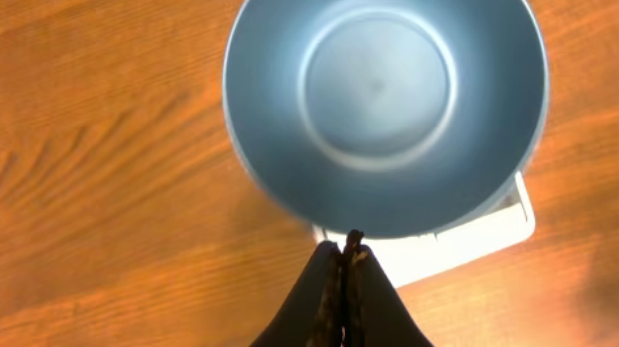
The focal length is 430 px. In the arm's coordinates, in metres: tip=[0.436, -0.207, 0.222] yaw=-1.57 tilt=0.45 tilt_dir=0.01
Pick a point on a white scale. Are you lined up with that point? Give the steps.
White scale: pixel (419, 255)
Spot straight below the gripper: (348, 160)
Error right in the image ≈ 0.052 m
Error up in the image ≈ -0.072 m
Image right, in the arm's axes = (cos(yaw), sin(yaw)) = (cos(-1.57), sin(-1.57)) = (0.001, -1.000)
Image up, in the arm's axes = (-sin(yaw), cos(yaw)) = (1.000, 0.001)
Move = error right · image right + error up · image up = 0.052 · (0.001, -1.000) + (-0.072) · (1.000, 0.001) = (-0.072, -0.052) m
Target = tip + move = (0.436, -0.207) + (-0.072, -0.052) = (0.364, -0.259) m
Distance to move = √((-0.072)² + (-0.052)²) = 0.089 m
Lined up (within 0.02 m)? 0.089 ≥ 0.02, so no
